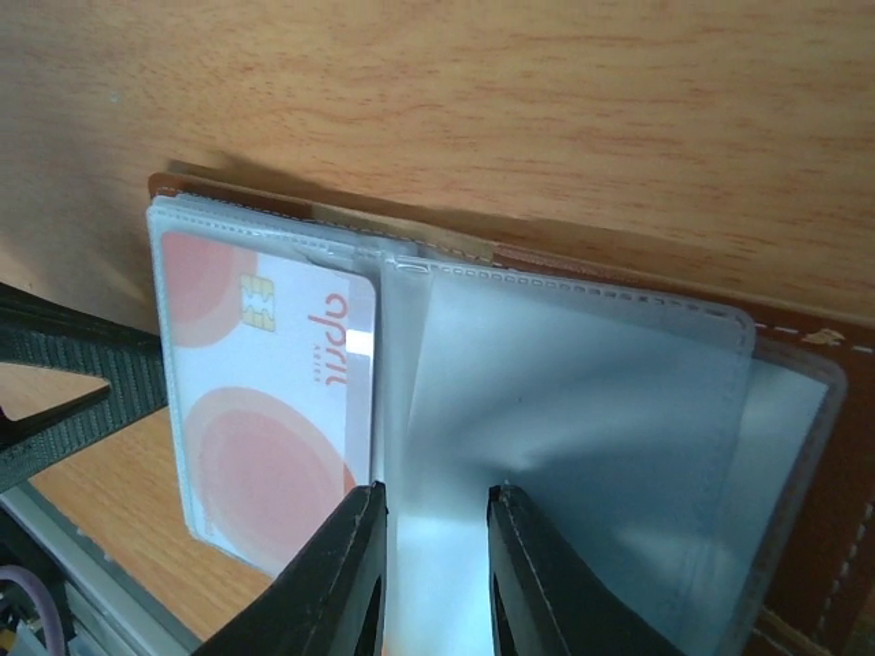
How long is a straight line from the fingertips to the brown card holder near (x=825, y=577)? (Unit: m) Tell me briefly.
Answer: The brown card holder near (x=825, y=577) is located 0.058 meters from the end effector's fingertips.
